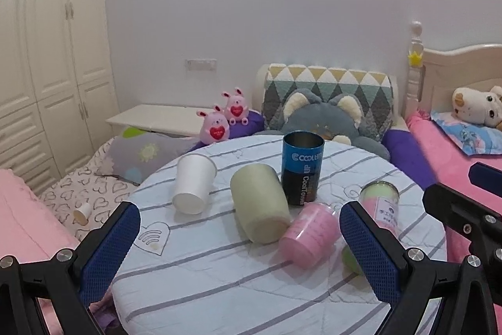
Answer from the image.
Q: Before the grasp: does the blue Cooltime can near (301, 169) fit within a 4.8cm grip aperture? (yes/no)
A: No
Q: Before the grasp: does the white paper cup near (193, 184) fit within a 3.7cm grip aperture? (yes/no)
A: No
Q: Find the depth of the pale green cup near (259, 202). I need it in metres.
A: About 0.309m
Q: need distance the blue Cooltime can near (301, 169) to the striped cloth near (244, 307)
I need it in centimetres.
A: About 21.2cm
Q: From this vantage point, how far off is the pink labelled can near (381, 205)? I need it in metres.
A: About 0.264m
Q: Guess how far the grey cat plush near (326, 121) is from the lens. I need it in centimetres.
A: About 100.1cm
